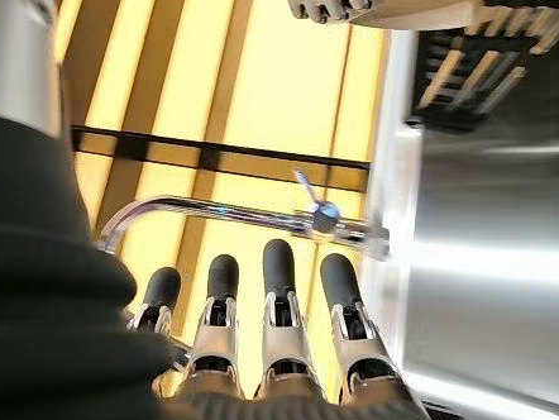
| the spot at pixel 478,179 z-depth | 45.9 centimeters |
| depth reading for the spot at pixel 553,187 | 44.6 centimeters |
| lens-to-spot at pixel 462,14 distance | 33.4 centimeters |
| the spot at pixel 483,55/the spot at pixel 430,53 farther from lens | the spot at pixel 430,53 |
